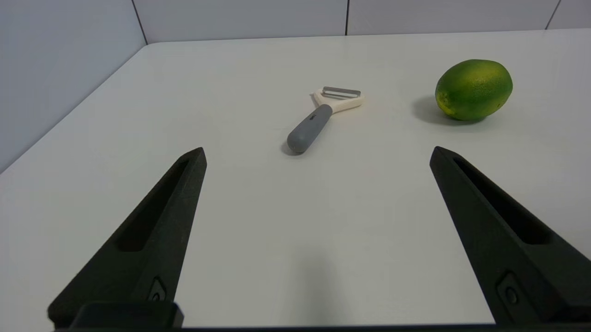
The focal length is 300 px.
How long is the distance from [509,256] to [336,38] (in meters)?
0.58

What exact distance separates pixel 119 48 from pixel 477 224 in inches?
23.43

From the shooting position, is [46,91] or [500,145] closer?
[500,145]

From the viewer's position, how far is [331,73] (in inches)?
17.98

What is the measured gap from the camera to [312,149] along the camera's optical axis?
12.26 inches

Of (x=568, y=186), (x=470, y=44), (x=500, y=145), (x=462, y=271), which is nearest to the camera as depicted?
(x=462, y=271)

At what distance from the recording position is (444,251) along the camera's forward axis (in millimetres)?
213

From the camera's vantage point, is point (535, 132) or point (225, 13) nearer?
point (535, 132)

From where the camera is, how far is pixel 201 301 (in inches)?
7.52

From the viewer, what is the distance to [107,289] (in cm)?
6.3

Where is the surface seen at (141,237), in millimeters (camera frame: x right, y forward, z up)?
(-43, 81, -18)

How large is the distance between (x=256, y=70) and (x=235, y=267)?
1.150 ft

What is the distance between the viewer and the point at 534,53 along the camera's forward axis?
0.50 metres

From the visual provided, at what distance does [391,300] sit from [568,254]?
0.13 m

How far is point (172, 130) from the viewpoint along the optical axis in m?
0.35

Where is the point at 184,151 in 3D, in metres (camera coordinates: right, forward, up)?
(-0.122, 0.315, 0.020)

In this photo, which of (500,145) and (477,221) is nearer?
(477,221)

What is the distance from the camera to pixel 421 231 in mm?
227

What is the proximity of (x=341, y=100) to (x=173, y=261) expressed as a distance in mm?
316

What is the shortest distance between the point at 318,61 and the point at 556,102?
1.095ft

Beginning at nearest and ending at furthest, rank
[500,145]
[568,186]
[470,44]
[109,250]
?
[109,250], [568,186], [500,145], [470,44]

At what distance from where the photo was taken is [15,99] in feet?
1.04

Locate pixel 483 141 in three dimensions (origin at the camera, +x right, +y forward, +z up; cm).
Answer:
(19.4, 31.2, 3.0)
